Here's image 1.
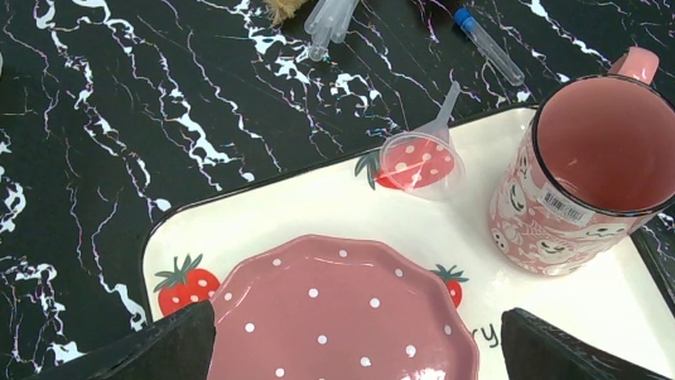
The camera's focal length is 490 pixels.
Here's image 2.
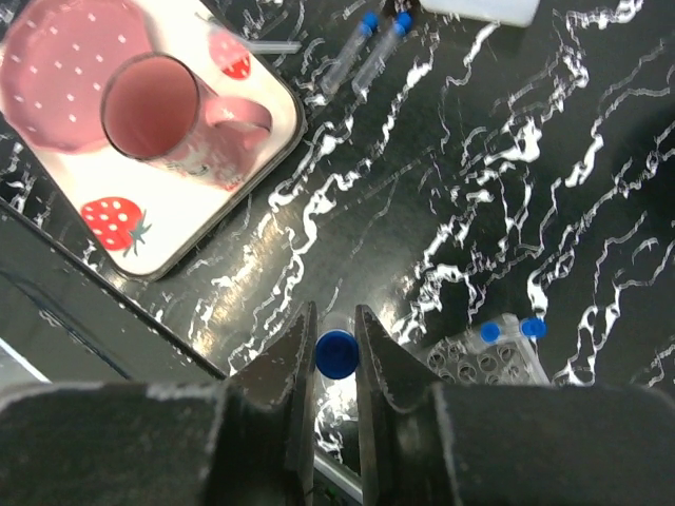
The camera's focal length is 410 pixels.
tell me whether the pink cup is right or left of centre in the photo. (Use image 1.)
right

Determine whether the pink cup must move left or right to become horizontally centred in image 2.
right

